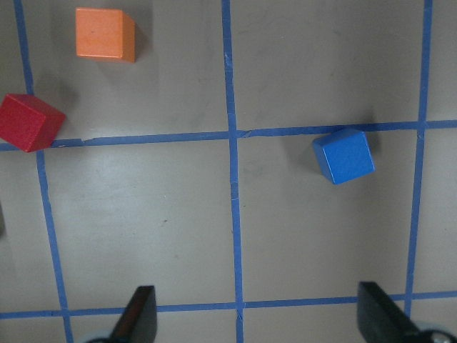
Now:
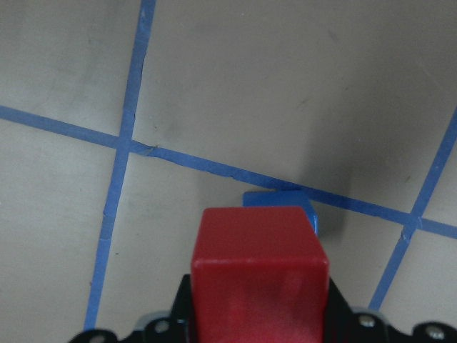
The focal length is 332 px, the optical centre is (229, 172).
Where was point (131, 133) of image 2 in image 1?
[235, 126]
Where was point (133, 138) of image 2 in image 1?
[237, 129]
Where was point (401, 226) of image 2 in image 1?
[415, 131]
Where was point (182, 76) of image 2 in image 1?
[257, 83]
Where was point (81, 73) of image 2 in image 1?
[199, 101]
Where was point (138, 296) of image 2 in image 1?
[264, 230]
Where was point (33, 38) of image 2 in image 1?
[167, 89]
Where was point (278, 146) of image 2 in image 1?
[324, 105]
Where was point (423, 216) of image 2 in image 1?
[426, 120]
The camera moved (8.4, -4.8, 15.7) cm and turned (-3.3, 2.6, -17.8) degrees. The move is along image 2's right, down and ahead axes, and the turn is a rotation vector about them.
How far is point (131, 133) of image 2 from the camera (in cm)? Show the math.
In image 1: (235, 126)
Lens distortion: small
Corrected for the turn = (235, 126) rotated by (3.3, -2.6, 17.8) degrees = (237, 108)
Shift in x = 237 - 131 = 106 px
Pixels from centre = 237 - 229 = 8 px
Depth = (focal length · move right - pixels from centre · move ahead) / shift = (332 · 8.4 - 8 · 15.7) / 106 = (2788.8 - 125.6) / 106 = 2663.2 / 106 = 25.1 cm
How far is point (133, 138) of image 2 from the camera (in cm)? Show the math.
In image 1: (237, 129)
Lens distortion: small
Corrected for the turn = (237, 129) rotated by (3.3, -2.6, 17.8) degrees = (238, 112)
Shift in x = 238 - 133 = 105 px
Pixels from centre = 238 - 229 = 9 px
Depth = (focal length · move right - pixels from centre · move ahead) / shift = (332 · 8.4 - 9 · 15.7) / 105 = (2788.8 - 141.3) / 105 = 2647.5 / 105 = 25.2 cm
